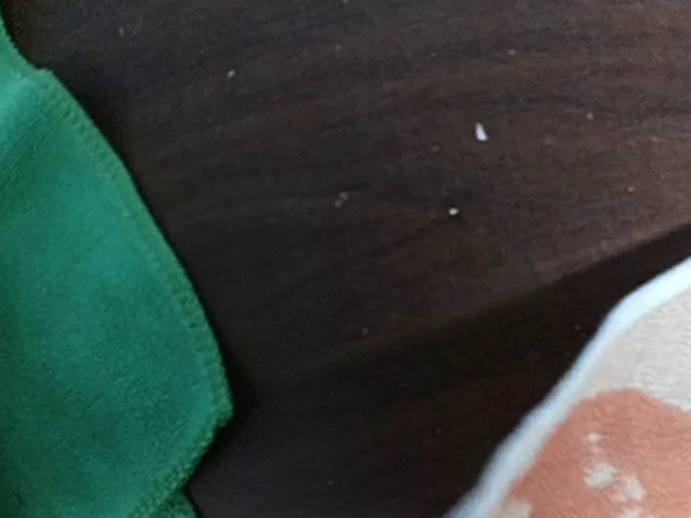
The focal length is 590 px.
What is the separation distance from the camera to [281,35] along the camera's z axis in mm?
158

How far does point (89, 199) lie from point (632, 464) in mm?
166

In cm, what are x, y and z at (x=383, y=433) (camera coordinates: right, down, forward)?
(0.9, 4.4, 14.5)

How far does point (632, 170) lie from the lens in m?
0.135

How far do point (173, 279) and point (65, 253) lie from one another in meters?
0.038

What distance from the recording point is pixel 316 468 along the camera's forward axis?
14.8 cm

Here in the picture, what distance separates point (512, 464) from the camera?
135 mm

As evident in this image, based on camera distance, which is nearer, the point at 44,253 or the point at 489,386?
the point at 489,386

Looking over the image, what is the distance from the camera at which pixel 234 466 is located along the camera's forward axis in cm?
15.3

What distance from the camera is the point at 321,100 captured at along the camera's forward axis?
154mm

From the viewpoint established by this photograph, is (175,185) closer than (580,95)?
No

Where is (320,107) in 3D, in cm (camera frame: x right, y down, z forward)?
(-0.7, -4.0, 15.4)

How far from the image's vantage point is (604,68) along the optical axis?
0.454 ft

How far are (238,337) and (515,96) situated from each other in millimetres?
96

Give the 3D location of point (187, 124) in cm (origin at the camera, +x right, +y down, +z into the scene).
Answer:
(-4.5, -3.9, 16.2)

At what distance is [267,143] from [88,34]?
8.0cm

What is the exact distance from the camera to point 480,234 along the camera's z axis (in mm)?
143

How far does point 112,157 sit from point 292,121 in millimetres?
54

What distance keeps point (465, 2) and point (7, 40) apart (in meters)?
0.154

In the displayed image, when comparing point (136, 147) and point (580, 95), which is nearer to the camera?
point (580, 95)

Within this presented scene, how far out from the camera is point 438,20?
0.149 m
